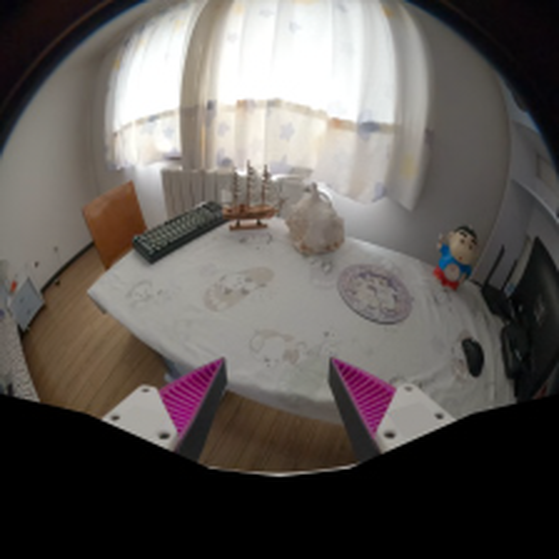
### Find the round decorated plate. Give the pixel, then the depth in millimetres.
x=375, y=293, 556 mm

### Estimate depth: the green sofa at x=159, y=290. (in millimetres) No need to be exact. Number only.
Not in this picture

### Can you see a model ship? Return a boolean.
True

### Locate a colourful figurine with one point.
x=455, y=255

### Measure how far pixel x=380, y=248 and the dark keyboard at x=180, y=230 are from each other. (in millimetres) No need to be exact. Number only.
691

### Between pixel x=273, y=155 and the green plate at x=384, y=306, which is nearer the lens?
No green plate visible

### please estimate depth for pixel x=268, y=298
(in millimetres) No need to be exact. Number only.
511

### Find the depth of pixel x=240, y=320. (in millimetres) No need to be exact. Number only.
456

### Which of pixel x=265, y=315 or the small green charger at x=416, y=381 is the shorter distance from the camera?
Not visible

